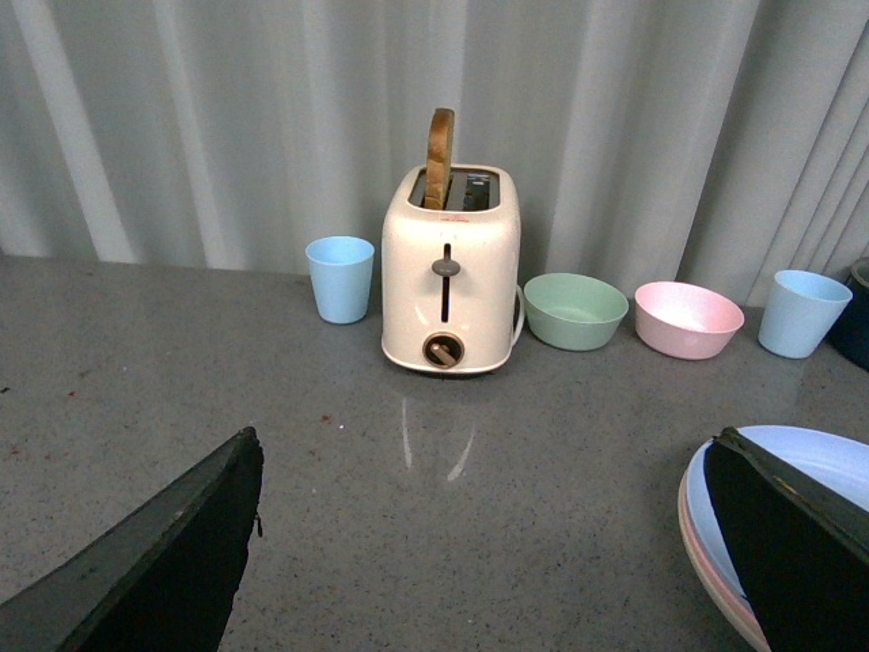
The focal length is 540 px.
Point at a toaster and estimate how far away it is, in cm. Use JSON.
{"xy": [454, 319], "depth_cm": 50.3}
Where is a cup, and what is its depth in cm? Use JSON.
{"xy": [342, 288], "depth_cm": 61.2}
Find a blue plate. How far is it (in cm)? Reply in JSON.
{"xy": [834, 461], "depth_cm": 42.5}
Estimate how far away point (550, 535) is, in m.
0.393
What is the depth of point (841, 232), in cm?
65.4
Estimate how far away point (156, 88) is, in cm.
65.2
